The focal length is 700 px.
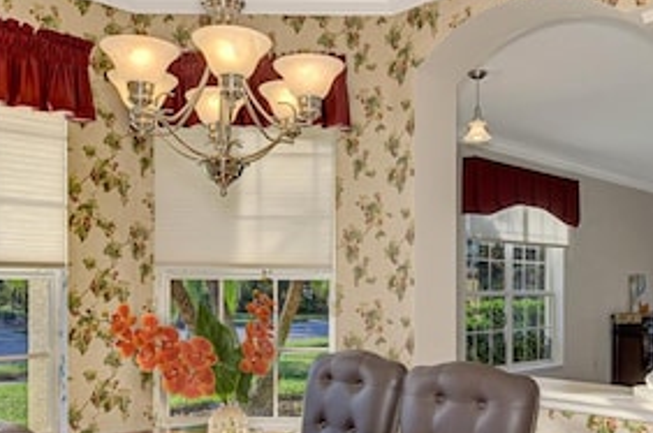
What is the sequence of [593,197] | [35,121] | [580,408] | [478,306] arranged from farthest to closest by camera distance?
[593,197], [478,306], [35,121], [580,408]

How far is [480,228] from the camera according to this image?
6.67 metres

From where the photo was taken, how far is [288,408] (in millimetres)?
3496

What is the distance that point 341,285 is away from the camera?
3.38 metres

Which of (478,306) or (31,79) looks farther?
(478,306)

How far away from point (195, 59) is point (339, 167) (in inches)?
32.7

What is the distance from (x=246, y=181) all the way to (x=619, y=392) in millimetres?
1937

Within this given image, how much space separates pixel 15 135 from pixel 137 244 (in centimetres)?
71

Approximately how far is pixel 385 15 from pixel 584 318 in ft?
17.8

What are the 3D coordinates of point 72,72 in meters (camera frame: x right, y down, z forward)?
(-1.10, -0.61, 3.17)

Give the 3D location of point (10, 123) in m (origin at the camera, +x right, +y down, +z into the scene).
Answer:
(-1.32, -0.38, 3.05)

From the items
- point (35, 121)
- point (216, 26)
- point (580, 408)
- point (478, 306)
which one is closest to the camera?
point (216, 26)

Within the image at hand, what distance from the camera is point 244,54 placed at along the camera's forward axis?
186 cm

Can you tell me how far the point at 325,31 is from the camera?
11.4 feet

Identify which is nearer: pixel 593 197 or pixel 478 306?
pixel 478 306

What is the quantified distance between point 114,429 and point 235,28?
2.19 m

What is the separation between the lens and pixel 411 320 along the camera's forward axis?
319 centimetres

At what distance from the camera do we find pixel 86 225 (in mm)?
3239

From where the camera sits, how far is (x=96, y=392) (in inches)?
126

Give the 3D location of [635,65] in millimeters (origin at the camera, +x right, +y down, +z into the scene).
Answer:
(1892, -909, 4295)

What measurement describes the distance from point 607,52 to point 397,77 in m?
1.51

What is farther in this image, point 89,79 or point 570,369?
point 570,369

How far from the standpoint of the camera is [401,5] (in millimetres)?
3355
